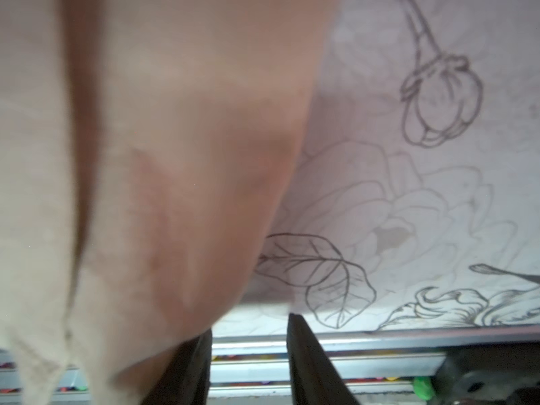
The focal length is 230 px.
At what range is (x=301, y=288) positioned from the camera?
97 millimetres

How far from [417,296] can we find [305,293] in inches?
1.87

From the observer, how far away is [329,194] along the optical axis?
0.074 meters

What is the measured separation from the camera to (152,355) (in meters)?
0.077

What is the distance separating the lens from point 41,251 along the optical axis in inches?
2.41

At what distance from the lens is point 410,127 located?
0.065 metres

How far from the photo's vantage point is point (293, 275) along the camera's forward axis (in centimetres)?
9.2

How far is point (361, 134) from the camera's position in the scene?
6.5 cm

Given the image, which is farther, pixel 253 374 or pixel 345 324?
pixel 253 374

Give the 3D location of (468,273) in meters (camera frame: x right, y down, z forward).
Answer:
(0.078, 0.026, 0.096)

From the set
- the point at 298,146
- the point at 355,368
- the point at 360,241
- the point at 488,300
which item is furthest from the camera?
the point at 355,368

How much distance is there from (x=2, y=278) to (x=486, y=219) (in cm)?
15.7

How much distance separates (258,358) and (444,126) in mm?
127

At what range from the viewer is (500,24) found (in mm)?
54

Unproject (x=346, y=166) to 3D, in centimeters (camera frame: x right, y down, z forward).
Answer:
(2.2, -1.0, 6.9)

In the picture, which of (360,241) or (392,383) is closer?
(360,241)

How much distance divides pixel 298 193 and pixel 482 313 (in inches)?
4.17

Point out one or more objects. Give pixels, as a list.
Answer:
- beige t-shirt (145,175)
